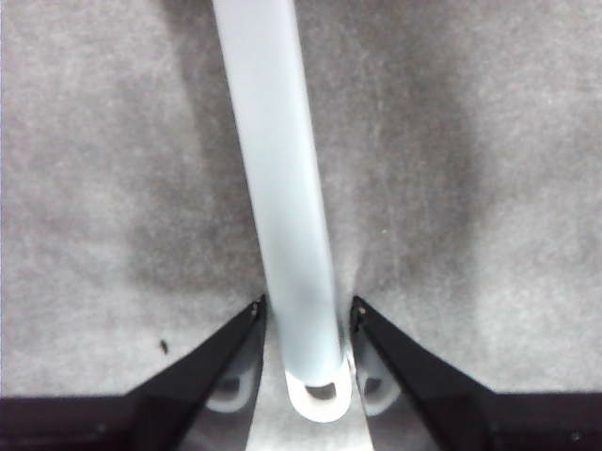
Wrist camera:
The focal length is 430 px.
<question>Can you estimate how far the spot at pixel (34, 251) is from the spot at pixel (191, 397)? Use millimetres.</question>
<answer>About 85 mm apart.</answer>
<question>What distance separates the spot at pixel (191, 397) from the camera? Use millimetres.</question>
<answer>Its depth is about 77 mm.</answer>
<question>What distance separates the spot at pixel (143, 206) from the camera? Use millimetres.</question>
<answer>The spot at pixel (143, 206) sits about 129 mm away.</answer>
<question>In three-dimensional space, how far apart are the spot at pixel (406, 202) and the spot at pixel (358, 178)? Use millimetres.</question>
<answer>Looks like 17 mm.</answer>
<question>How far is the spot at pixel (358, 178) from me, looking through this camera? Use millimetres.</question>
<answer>Depth: 129 mm.</answer>
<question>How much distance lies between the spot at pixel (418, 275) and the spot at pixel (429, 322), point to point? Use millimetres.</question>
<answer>I'd say 16 mm.</answer>
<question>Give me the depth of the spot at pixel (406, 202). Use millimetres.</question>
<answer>I'd estimate 130 mm.</answer>
